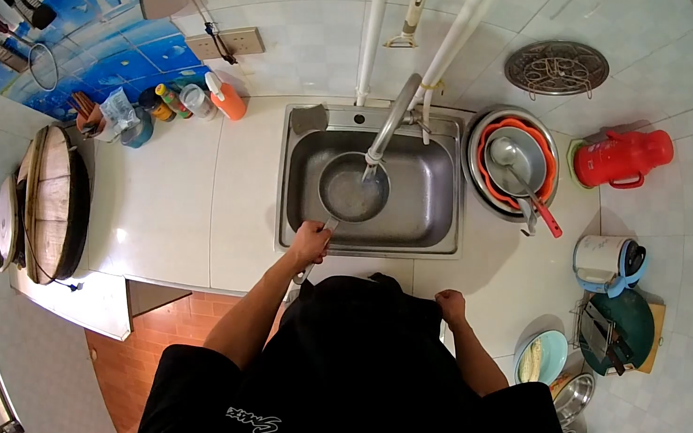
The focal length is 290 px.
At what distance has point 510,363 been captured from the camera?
767 millimetres

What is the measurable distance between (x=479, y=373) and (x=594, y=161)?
79.5cm

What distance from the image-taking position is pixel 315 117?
30.87 inches

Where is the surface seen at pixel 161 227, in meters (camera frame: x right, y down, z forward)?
(-0.601, 0.031, 0.798)

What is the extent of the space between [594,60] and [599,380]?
1.133 meters

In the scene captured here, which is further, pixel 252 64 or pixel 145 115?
pixel 145 115

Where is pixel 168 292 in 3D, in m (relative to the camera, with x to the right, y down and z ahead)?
(-0.804, 0.332, 1.091)

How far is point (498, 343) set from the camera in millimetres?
790

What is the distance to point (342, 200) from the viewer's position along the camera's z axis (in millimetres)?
737

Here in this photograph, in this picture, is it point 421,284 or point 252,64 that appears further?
point 421,284

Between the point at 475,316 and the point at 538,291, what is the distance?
10.19 inches

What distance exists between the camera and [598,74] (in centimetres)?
41.5

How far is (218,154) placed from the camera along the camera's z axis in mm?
807

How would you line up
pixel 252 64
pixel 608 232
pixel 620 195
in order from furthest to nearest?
1. pixel 608 232
2. pixel 620 195
3. pixel 252 64

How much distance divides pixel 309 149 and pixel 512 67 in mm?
684

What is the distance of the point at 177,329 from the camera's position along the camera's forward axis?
1.492 m

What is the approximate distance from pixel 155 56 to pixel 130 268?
68.8 centimetres

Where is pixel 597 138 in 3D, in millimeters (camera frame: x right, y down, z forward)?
(888, -294, 716)

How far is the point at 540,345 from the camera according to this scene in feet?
2.497

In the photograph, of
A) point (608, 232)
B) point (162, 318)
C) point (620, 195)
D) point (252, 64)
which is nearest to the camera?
point (252, 64)

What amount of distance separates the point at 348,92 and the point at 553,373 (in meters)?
1.179

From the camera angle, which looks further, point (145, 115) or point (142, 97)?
point (145, 115)

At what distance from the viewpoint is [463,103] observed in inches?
30.56
